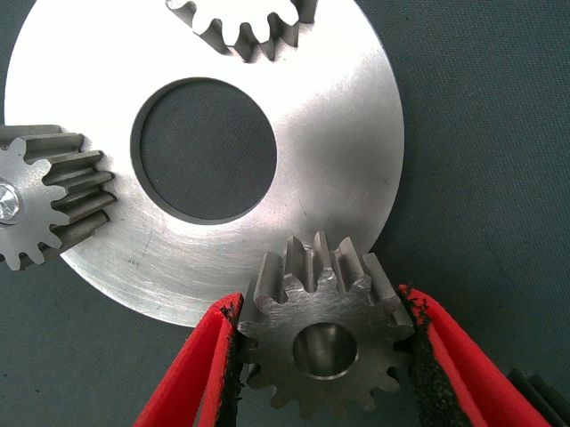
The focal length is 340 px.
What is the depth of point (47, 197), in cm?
9.3
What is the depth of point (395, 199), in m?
0.129
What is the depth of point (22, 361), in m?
0.149
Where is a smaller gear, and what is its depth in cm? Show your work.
Pixel: (322, 342)
Edges: (239, 326), (411, 322)
Size in the image = √((411 − 239)² + (326 − 322)²) = 172 px
Physical size ≈ 4.0 cm
Distance = focal length × physical size / size in the image = 340 × 4.0 / 172 = 7.9 cm
